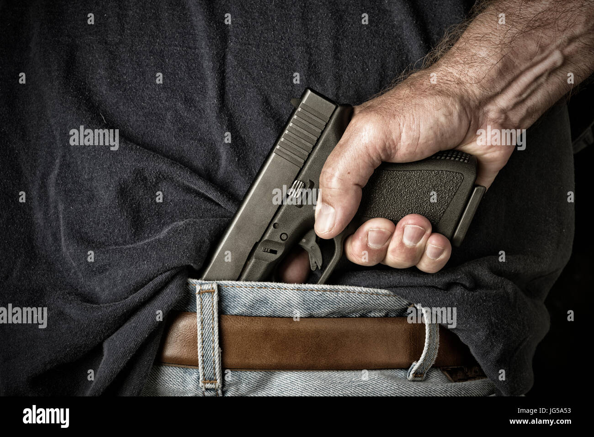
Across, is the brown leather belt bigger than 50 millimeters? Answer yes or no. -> no
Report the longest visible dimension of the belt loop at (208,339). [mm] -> 68 millimeters
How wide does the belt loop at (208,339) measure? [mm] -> 12 millimeters
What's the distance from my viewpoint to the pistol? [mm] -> 390 millimeters
